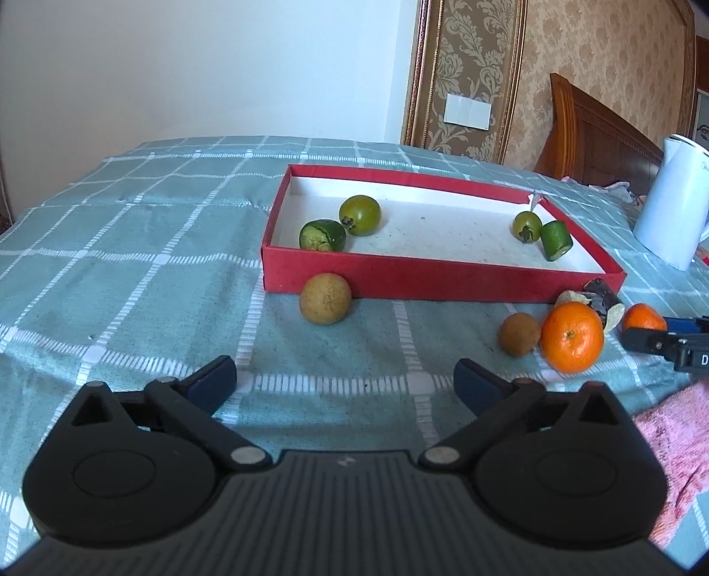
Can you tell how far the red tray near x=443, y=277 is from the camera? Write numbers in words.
Twenty centimetres

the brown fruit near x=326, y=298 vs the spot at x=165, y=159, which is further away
The spot at x=165, y=159

